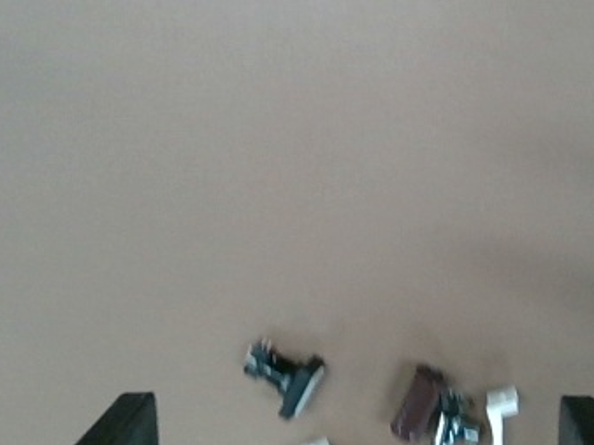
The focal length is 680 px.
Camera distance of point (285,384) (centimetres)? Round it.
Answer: About 60 cm.
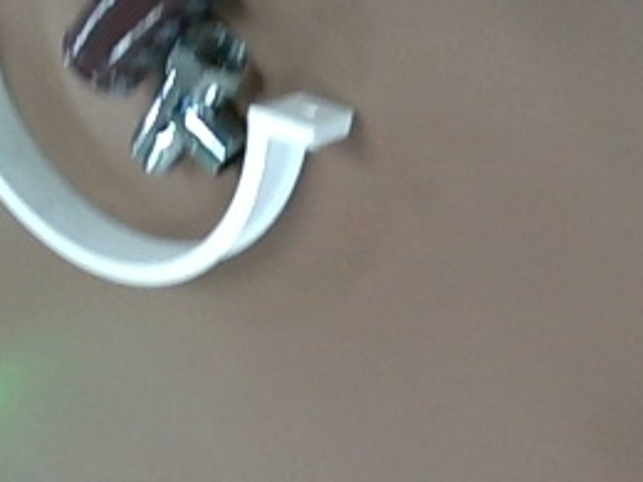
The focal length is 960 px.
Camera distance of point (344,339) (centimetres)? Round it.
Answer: About 37 cm.
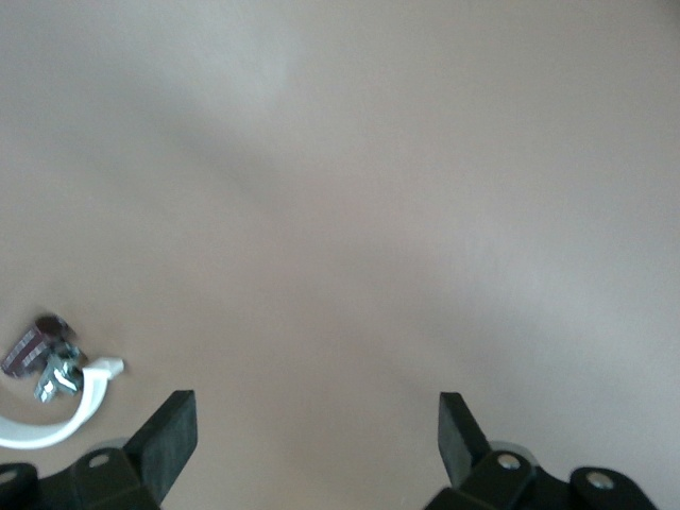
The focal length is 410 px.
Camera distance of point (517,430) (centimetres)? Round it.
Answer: About 42 cm.
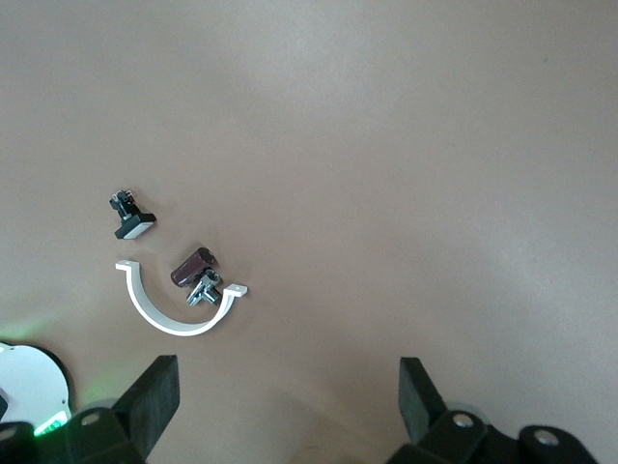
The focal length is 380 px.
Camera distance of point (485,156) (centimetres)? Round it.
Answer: About 44 cm.
